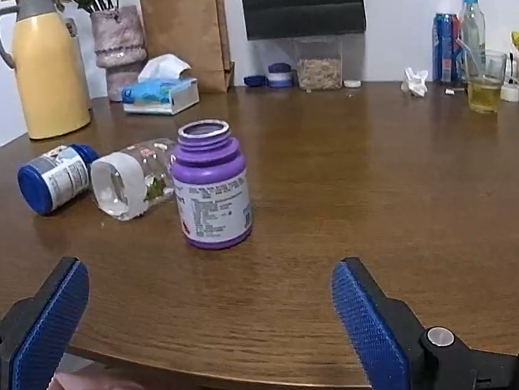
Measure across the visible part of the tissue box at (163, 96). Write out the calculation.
Physical size: about 16.0 cm
Opposite edges: (121, 98), (198, 96)
Size in the image = sqrt((198 - 121)^2 + (98 - 96)^2) = 77 px
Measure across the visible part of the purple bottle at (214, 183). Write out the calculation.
Physical size: about 5.8 cm
Opposite edges: (174, 189), (246, 180)
Size in the image = sqrt((246 - 174)^2 + (189 - 180)^2) = 73 px
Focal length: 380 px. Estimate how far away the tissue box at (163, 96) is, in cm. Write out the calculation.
Depth = focal length * physical size / size in the image = 380 * 16.0 / 77 = 79.0 cm
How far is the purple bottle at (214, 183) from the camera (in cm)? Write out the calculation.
Depth = focal length * physical size / size in the image = 380 * 5.8 / 73 = 30.2 cm
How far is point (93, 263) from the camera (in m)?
0.314
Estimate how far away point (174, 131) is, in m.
0.633
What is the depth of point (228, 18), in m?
0.872
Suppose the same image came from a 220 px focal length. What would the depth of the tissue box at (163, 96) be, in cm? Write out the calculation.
Depth = focal length * physical size / size in the image = 220 * 16.0 / 77 = 45.7 cm
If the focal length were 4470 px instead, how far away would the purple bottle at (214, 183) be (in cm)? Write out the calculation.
Depth = focal length * physical size / size in the image = 4470 * 5.8 / 73 = 355.2 cm
